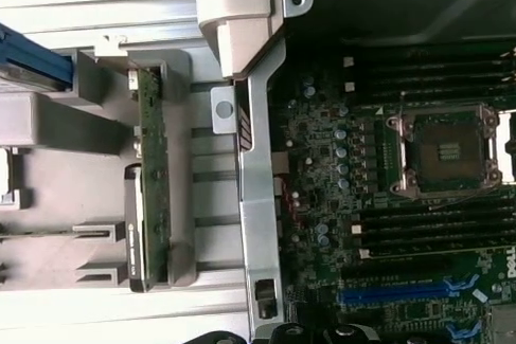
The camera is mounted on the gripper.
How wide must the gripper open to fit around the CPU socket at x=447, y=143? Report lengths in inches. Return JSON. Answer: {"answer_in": 3.2}
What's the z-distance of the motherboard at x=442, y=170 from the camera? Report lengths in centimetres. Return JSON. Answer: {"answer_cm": 35.2}
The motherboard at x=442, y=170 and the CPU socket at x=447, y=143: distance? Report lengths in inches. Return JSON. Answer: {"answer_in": 0.9}
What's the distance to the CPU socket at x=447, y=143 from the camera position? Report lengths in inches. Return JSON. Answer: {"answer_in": 13.9}
